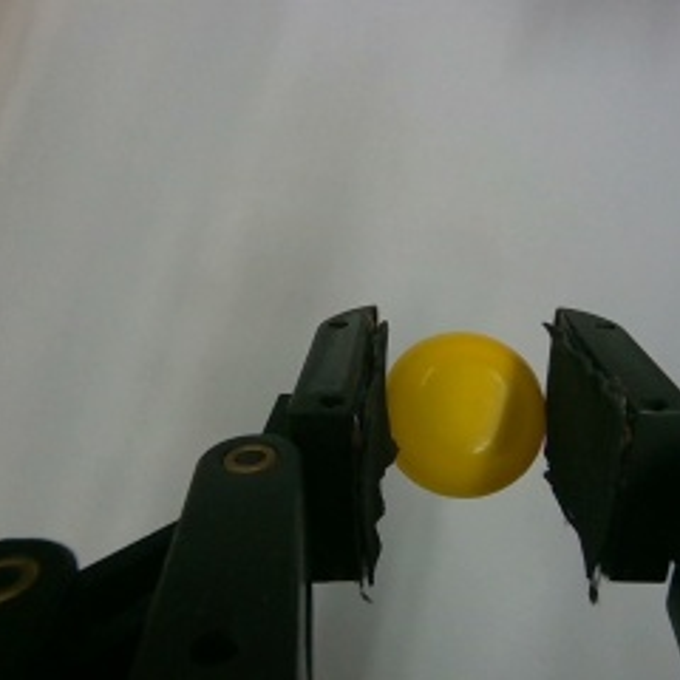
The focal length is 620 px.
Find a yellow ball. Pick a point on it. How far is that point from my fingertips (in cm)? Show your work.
Where the fingertips would meet: at (460, 381), depth ≈ 11.4 cm
Yellow ball: at (463, 389), depth ≈ 9.0 cm
Forward = object depth − fingertip depth = 9.0 − 11.4 = -2.4 cm
Right of the fingertips ≈ -0.2 cm
Down from the fingertips ≈ 0.0 cm
Distance = √(forward² + right² + down²) = √((-2.4)² + (-0.2)² + 0.0²) = 2.4 cm
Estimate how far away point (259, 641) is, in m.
0.047
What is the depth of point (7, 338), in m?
0.216
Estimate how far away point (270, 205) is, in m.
0.230
